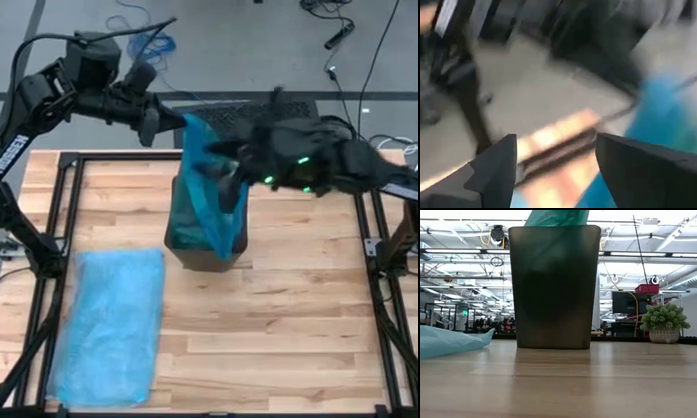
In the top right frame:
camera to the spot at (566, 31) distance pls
0.17 m
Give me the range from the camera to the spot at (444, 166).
1.84 m
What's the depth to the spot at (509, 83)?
2.90 m
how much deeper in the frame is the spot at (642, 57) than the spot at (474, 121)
2.36 m
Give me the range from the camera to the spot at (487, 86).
2.90 m
